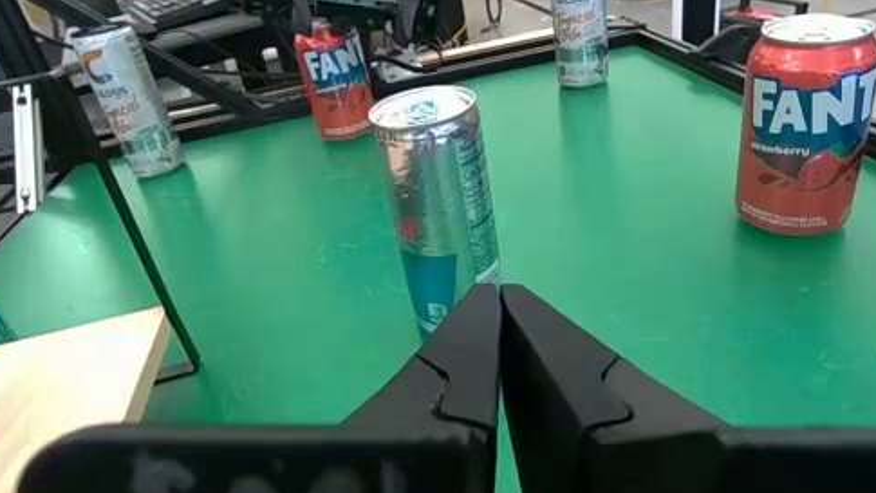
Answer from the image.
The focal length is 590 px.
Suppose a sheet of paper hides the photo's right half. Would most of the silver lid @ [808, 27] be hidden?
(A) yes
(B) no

A

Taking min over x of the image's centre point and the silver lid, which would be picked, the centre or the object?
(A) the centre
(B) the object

A

